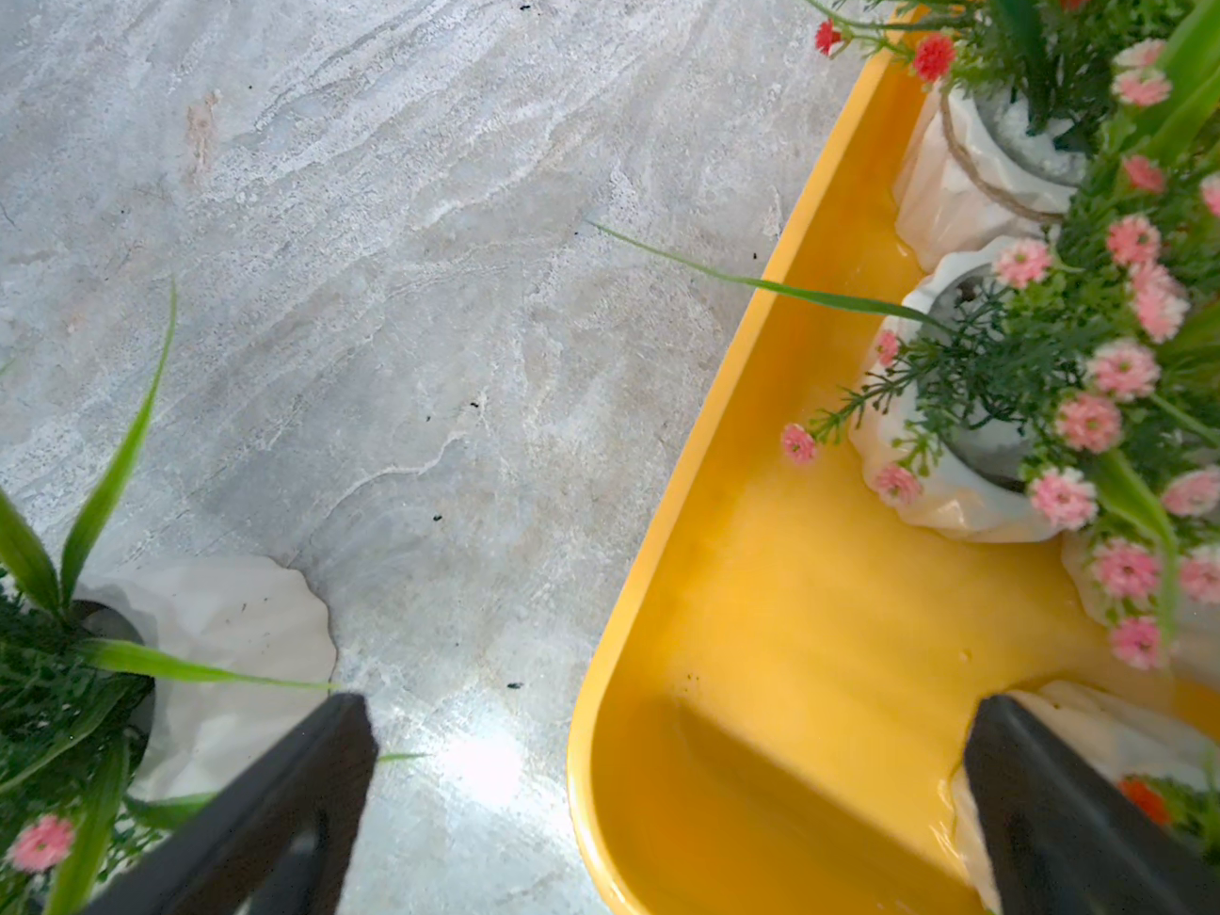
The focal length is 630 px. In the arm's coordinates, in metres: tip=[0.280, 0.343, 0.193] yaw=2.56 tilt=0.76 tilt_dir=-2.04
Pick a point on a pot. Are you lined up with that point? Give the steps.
Pot: at (953, 216)
Going straight down, the gripper lands at: (727, 627)
Offset right in the image ≈ 0.092 m
Offset up in the image ≈ 0.147 m
Image right, in the arm's axes = (cos(yaw), sin(yaw)) = (cos(2.56), sin(2.56)) = (-0.836, 0.549)
Image up, in the arm's axes = (-sin(yaw), cos(yaw)) = (-0.549, -0.836)
Move = offset right · image right + offset up · image up = 0.092 · (-0.836, 0.549) + 0.147 · (-0.549, -0.836) = (-0.158, -0.072) m
New position = tip + move = (0.280, 0.343) + (-0.158, -0.072) = (0.122, 0.271) m
Distance to move = √((-0.158)² + (-0.072)²) = 0.174 m
Lined up (within 0.02 m)? 0.174 ≥ 0.02, so no
